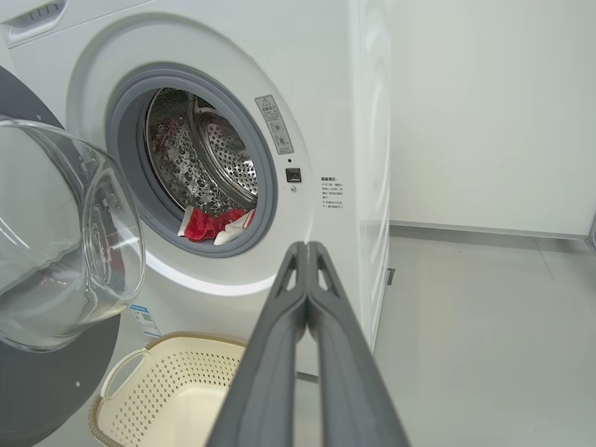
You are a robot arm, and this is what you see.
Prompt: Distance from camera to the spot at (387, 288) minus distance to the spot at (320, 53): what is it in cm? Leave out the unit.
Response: 54.2

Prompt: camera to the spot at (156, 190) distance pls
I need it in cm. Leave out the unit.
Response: 60.2

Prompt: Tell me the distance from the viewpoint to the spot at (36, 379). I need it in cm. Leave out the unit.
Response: 29.5

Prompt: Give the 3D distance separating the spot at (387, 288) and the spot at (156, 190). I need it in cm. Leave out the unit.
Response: 65.2

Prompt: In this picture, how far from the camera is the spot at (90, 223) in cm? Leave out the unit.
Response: 36.8

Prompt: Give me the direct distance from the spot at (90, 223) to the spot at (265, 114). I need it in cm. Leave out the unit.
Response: 25.4

